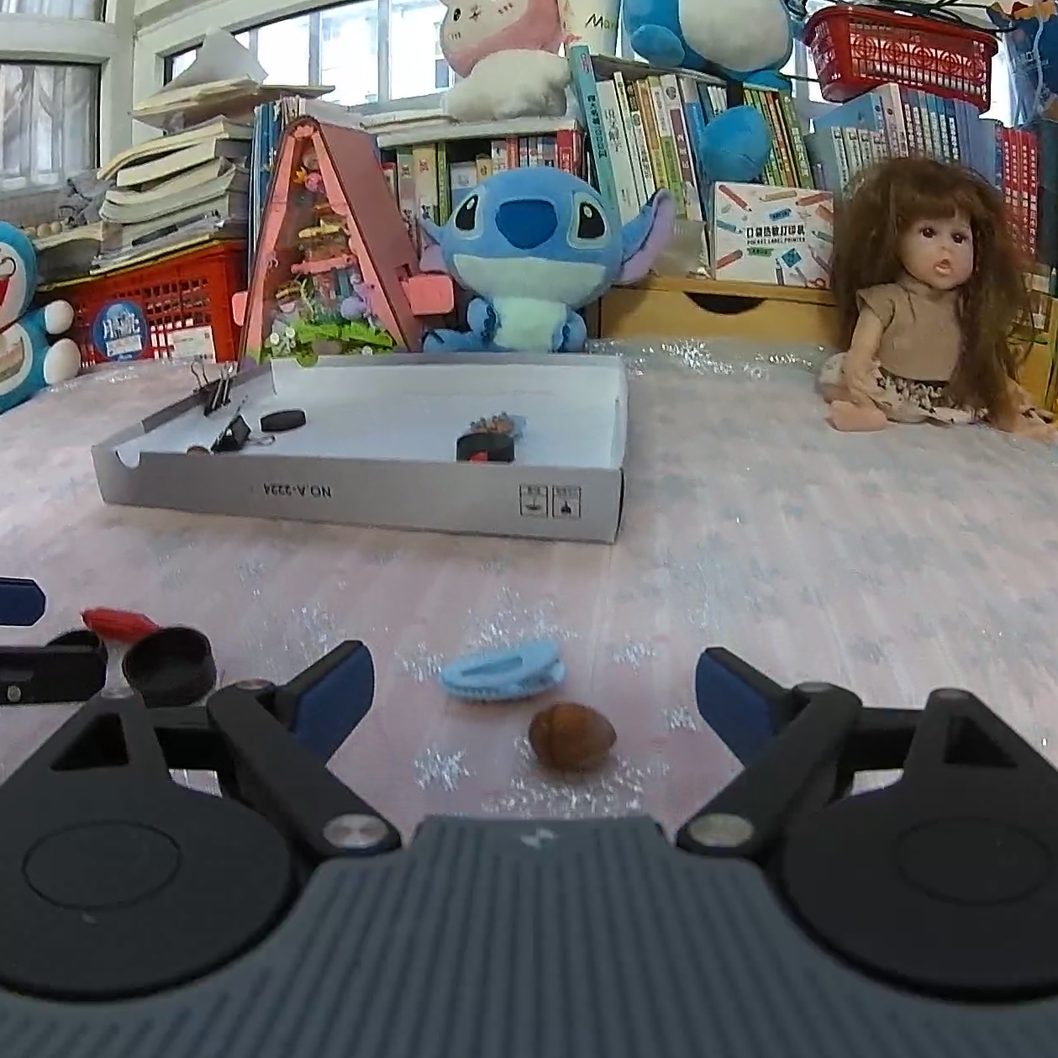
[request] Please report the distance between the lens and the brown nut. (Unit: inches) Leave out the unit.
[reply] 6.4
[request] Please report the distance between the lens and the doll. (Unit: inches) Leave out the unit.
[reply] 16.8
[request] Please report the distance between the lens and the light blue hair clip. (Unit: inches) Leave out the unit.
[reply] 7.4
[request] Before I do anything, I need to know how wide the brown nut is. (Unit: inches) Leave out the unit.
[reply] 0.9
